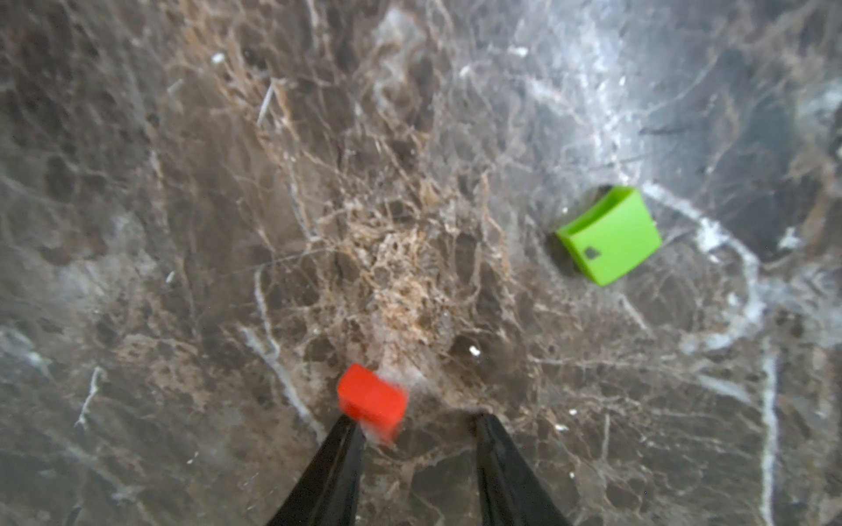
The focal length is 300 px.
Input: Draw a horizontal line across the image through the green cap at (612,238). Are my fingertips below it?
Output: Yes
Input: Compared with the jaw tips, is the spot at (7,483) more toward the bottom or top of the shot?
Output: Bottom
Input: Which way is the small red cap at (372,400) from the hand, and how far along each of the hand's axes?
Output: Left 1.3 cm / up 1.5 cm / back 0.2 cm
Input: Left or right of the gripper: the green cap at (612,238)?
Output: Right
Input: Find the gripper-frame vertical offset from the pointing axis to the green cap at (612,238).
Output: Up 6.1 cm
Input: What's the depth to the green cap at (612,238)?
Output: About 7.2 cm
